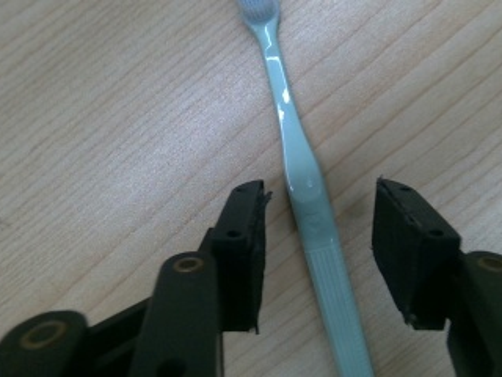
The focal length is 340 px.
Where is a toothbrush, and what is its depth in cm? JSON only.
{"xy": [306, 192], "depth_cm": 11.8}
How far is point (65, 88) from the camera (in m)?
0.12
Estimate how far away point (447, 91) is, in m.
0.12
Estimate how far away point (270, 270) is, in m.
0.13
